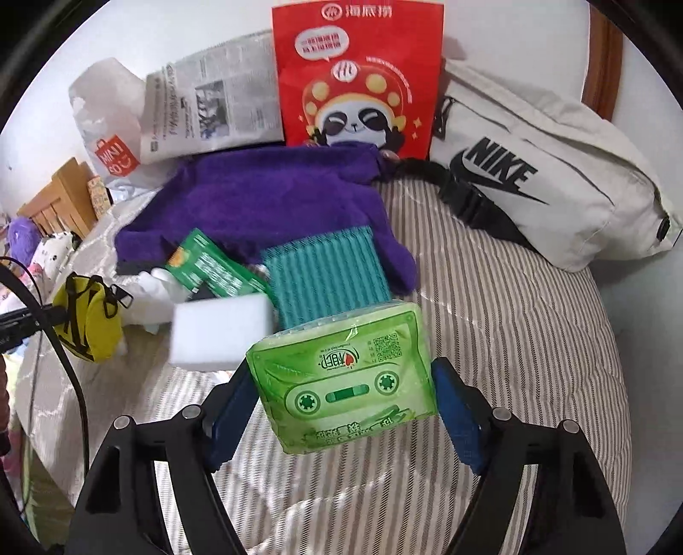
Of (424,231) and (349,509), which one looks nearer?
(349,509)

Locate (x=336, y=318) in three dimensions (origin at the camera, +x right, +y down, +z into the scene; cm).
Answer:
(-0.4, 1.2, 10.8)

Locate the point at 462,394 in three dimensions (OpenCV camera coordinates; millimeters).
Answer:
(39, 35, 78)

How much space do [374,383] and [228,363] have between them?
0.116 meters

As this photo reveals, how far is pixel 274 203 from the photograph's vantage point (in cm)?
31.7

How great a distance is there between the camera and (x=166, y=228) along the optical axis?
1.000ft

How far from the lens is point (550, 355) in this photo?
0.608ft

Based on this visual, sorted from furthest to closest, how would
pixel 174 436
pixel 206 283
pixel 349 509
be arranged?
pixel 206 283, pixel 349 509, pixel 174 436

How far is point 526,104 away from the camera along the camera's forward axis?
0.203m

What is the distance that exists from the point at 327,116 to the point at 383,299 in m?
0.295

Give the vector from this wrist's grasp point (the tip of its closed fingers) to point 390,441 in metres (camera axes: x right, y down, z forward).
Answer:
(0.029, 0.068, 0.029)

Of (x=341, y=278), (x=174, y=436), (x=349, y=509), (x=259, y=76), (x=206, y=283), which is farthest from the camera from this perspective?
(x=259, y=76)

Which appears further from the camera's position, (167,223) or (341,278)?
(167,223)

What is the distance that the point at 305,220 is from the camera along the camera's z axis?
0.958ft

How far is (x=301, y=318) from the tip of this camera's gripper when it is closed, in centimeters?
6.6

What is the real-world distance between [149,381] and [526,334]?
1.155 ft

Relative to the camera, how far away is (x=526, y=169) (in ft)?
0.723

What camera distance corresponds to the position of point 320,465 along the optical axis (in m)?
0.149

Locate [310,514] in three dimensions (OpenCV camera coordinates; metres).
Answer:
(-0.024, 0.149, 0.126)

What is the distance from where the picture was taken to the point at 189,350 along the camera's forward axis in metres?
0.162

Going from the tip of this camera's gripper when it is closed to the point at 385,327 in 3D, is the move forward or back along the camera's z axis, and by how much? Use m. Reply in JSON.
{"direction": "back", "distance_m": 0.031}

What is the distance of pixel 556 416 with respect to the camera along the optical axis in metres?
0.150

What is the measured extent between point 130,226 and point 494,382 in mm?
459

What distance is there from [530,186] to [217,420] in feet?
1.088

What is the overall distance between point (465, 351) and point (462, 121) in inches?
11.11

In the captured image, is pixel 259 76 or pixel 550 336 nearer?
pixel 550 336

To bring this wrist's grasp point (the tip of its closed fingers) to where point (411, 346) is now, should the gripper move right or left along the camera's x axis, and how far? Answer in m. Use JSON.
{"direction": "right", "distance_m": 0.023}
